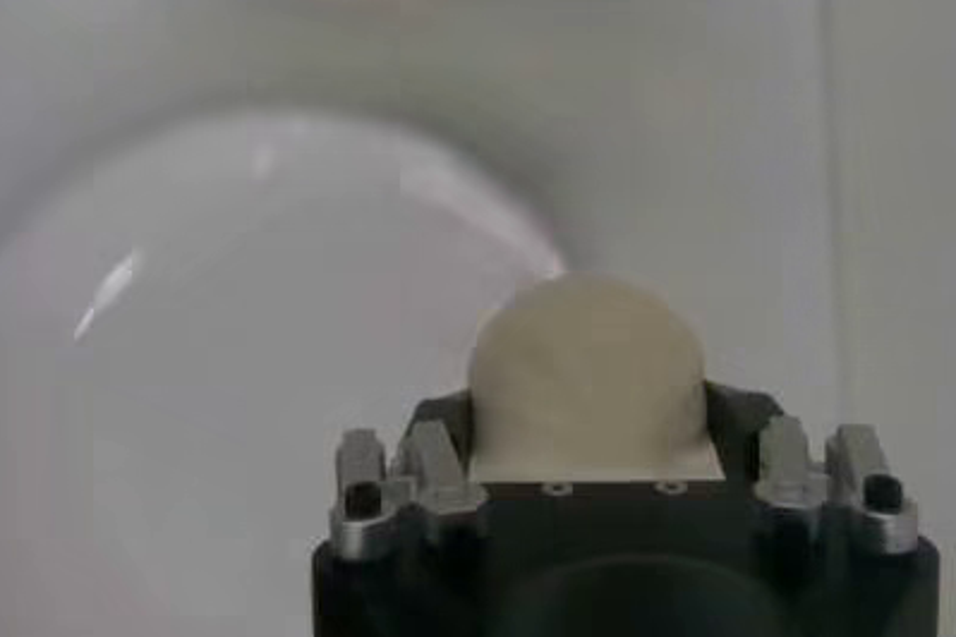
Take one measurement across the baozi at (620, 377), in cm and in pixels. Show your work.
Real size ≈ 6.7 cm
Edges: (468, 381), (705, 375)
Size in pixels = √((705 − 468)² + (381 − 375)²) = 237 px
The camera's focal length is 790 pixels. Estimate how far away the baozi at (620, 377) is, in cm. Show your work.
Depth = focal length × real size / size in pixels = 790 × 6.7 / 237 = 22.3 cm
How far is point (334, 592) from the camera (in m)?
0.14
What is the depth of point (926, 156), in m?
0.48
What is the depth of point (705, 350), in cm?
48.9
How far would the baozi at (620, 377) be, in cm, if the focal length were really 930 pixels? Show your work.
Depth = focal length × real size / size in pixels = 930 × 6.7 / 237 = 26.3 cm
